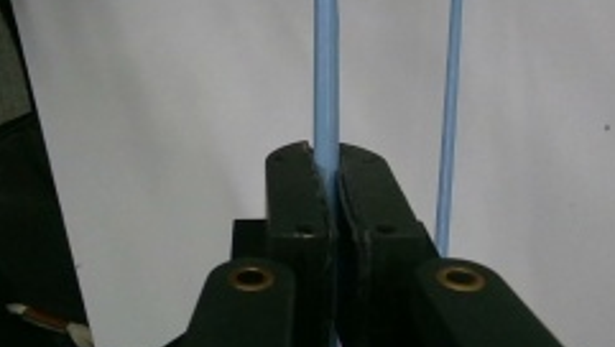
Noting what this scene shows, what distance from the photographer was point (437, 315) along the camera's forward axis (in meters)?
0.07

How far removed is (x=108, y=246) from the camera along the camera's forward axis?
0.783 ft

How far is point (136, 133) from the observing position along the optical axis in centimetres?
26.0

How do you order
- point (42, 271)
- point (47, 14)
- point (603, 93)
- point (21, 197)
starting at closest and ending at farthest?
point (603, 93) < point (47, 14) < point (42, 271) < point (21, 197)

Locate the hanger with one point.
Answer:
[320, 16]

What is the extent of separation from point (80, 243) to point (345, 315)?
189 mm

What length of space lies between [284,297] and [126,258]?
0.18 meters

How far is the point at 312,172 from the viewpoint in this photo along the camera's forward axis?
0.10 metres

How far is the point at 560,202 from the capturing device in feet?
0.73

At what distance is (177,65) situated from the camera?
274mm

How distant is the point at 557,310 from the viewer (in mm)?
208

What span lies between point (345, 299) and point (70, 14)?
0.904 feet

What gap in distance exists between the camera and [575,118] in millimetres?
237

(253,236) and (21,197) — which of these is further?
(21,197)

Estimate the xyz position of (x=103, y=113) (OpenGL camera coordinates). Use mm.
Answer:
(-101, 30, -268)

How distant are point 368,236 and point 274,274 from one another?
0.01 metres

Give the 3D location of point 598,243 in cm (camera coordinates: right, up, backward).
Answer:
(10.9, -2.6, -21.6)

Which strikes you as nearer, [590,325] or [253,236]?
[253,236]
